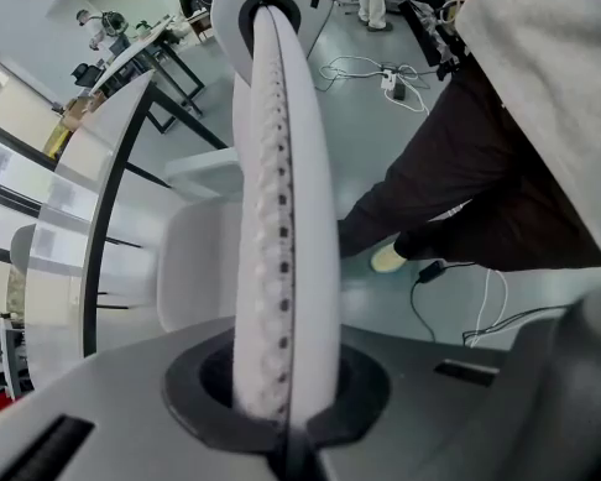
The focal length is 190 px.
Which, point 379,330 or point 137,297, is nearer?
point 379,330

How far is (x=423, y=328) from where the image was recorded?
786 millimetres

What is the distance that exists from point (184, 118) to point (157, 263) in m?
0.963

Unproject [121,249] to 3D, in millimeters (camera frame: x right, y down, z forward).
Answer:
(-1414, 110, 1096)

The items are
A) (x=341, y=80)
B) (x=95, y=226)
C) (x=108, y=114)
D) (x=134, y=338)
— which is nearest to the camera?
(x=95, y=226)

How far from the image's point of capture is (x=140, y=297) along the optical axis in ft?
3.256

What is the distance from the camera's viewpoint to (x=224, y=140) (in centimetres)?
115.0

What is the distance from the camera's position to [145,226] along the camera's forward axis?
1.103 m

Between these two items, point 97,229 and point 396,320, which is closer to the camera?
point 97,229

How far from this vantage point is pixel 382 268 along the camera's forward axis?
2.735 feet

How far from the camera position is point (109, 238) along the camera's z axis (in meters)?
0.919

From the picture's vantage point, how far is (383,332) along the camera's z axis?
2.665ft

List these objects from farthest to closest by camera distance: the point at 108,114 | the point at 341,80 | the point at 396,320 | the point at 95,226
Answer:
the point at 341,80 > the point at 396,320 > the point at 108,114 > the point at 95,226

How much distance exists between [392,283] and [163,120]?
2.343 m

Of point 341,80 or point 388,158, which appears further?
point 341,80

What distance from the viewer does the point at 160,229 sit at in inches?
42.49

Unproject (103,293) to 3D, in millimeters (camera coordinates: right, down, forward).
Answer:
(-1610, 512, 1035)

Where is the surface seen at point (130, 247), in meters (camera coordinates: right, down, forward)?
(-1.290, 0.092, 1.085)

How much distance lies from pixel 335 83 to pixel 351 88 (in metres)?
0.133

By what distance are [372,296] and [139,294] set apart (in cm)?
144.7

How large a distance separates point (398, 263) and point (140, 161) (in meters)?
2.151

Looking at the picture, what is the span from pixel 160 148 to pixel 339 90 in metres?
1.587

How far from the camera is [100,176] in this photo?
0.247m
